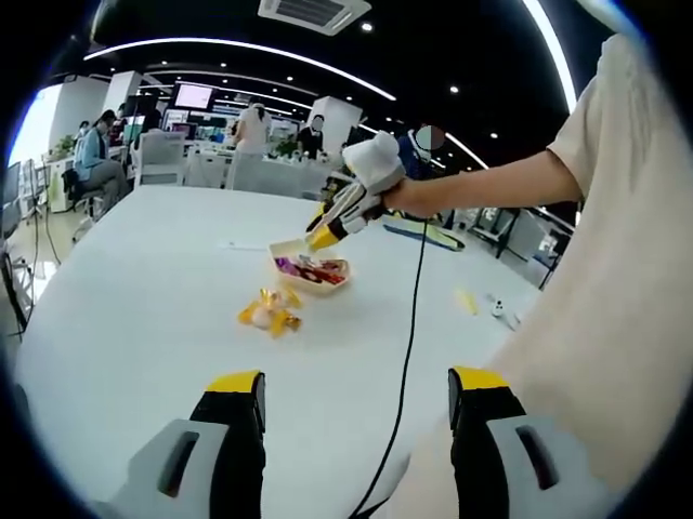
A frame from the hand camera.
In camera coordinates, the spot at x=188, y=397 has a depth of 18.7 cm.
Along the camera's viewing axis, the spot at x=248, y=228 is 63.7 cm out.
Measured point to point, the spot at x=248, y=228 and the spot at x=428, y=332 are 57.0 cm apart.
